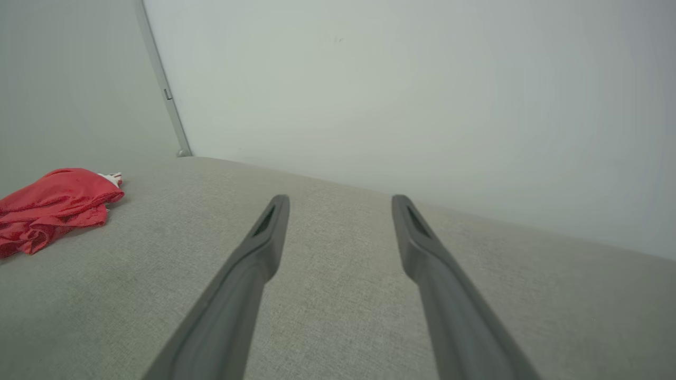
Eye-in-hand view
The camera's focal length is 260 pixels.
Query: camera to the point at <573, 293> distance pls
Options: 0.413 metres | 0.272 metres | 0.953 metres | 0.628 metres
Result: 0.272 metres
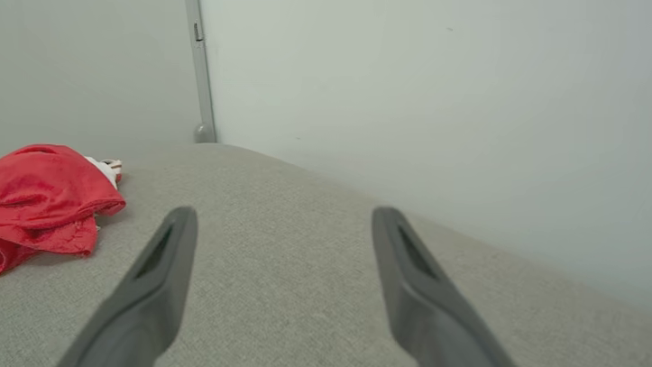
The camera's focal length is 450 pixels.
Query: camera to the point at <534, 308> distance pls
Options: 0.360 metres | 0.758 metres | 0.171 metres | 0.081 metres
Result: 0.360 metres
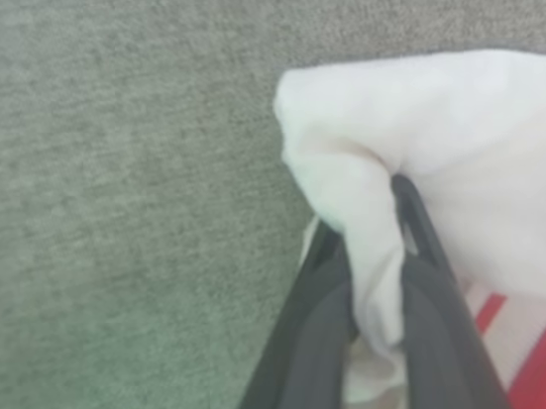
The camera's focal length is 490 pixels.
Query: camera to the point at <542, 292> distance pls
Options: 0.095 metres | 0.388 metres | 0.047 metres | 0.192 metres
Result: 0.095 metres
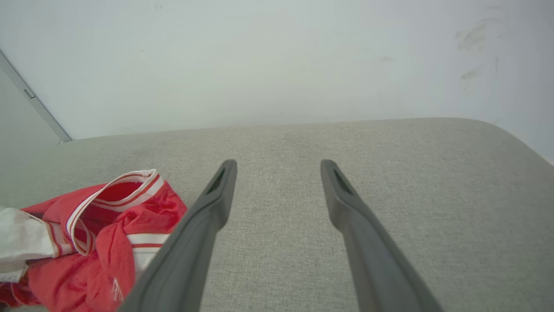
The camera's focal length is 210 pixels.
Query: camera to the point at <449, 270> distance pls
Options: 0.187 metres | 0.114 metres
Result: 0.187 metres
